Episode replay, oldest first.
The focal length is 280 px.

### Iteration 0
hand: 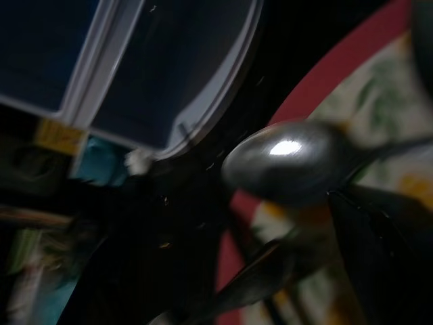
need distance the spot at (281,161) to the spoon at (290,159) 0.005 meters
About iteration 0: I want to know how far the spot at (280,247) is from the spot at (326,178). 0.043 meters

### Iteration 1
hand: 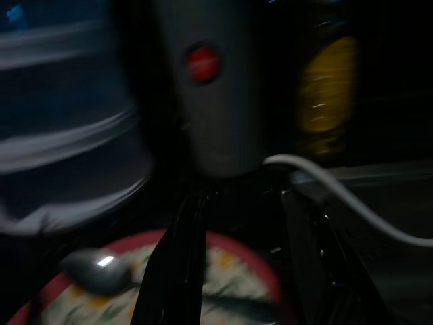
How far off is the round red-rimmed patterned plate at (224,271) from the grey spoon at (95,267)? 0.112 meters
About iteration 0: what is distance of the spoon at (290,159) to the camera 0.123 meters

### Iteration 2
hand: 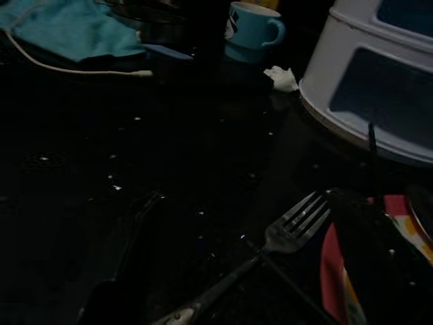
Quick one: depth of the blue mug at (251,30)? 0.437 meters
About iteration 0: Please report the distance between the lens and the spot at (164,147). 0.317 meters
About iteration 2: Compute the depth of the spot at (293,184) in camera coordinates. 0.252 meters
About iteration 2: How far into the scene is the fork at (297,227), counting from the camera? 0.209 meters
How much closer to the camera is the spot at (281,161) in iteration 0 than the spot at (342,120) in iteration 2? 0.222 meters
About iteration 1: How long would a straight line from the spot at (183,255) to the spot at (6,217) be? 0.345 meters
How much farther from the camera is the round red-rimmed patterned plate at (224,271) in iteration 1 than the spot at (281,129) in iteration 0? 0.091 meters
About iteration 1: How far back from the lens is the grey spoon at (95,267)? 0.237 meters
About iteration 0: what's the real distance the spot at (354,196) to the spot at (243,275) 0.045 meters
